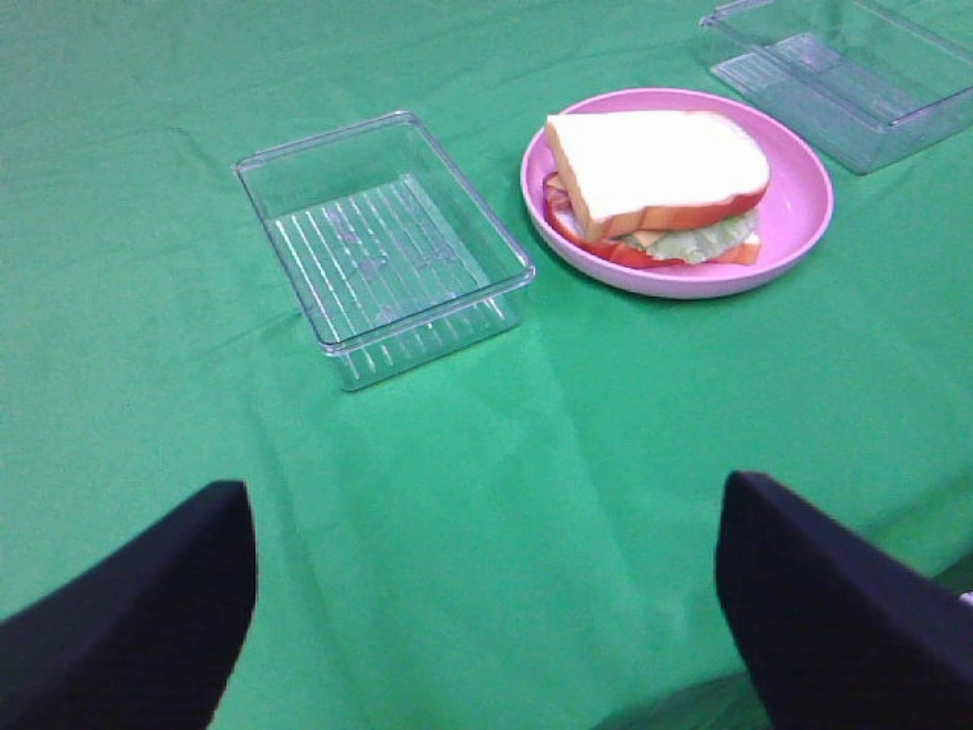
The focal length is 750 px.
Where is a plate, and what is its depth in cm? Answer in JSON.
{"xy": [795, 209], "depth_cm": 52.6}
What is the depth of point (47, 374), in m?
0.46
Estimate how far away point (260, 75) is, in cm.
67.0
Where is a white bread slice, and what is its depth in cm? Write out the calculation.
Position in the image: (660, 168)
Opposite edges: (563, 179), (762, 153)
Size in pixels = sqrt((762 - 563)^2 + (179 - 153)^2) = 201 px
Real size: about 13.1 cm
Distance from the camera = focal length * real size / size in pixels = 750 * 13.1 / 201 = 48.9 cm
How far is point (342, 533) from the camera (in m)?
0.39
